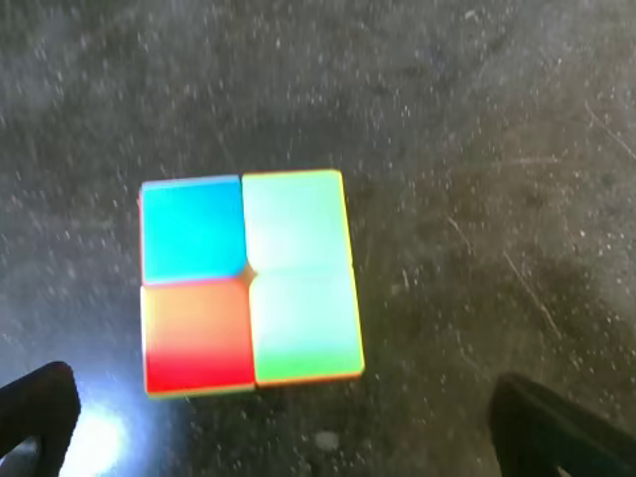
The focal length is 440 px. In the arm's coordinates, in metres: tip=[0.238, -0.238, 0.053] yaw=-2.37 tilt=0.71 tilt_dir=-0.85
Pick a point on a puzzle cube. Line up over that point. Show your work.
Puzzle cube: at (249, 281)
Where the gripper would land: (285, 375)
Error right in the image ≈ -0.009 m
Error up in the image ≈ 0.021 m
Image right, in the arm's axes = (cos(yaw), sin(yaw)) = (cos(-2.37), sin(-2.37)) = (-0.717, -0.697)
Image up, in the arm's axes = (-sin(yaw), cos(yaw)) = (0.697, -0.717)
Move = error right * image right + error up * image up = -0.009 * (-0.717, -0.697) + 0.021 * (0.697, -0.717) = (0.021, -0.009) m
Goal = tip + move = (0.238, -0.238) + (0.021, -0.009) = (0.259, -0.247) m
Length of the move = sqrt(0.021^2 + (-0.009)^2) = 0.023 m
Lined up already (within 0.02 m)? 0.023 >= 0.02, so no
